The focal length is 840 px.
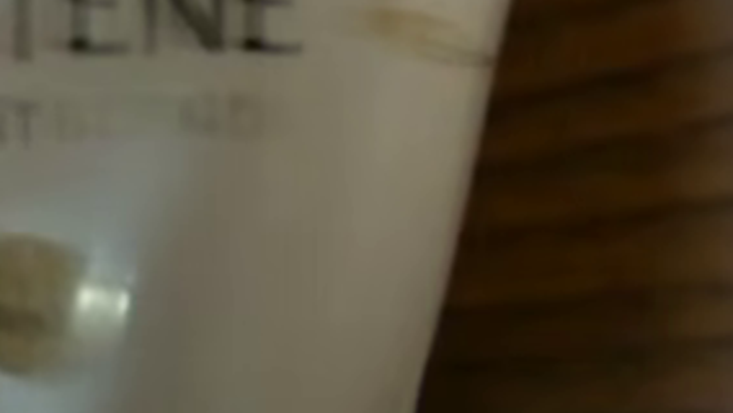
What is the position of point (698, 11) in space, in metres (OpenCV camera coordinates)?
(0.030, -0.018, 0.082)

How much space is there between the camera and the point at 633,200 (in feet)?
0.286

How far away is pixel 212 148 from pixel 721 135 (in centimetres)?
5.0

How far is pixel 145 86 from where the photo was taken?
0.061 metres

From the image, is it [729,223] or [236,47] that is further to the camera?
[729,223]

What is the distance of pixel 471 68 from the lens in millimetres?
77

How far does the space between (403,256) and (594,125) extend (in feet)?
0.081

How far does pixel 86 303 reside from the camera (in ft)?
0.209

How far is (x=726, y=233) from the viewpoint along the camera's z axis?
0.086 m

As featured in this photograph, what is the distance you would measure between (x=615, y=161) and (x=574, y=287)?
0.045 feet

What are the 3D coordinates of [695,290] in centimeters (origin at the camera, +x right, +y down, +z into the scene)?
(3.2, 0.8, 8.8)

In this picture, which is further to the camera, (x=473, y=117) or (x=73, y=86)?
(x=473, y=117)

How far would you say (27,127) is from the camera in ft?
0.200

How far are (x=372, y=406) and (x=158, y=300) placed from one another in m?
0.024

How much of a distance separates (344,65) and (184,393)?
2.9 cm

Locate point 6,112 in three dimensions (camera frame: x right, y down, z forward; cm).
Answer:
(-2.7, -0.7, 6.1)

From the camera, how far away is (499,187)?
8.9 cm

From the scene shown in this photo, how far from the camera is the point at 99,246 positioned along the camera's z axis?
2.48 inches

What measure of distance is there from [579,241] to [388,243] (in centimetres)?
2.5

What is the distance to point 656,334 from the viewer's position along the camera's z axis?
0.296 feet
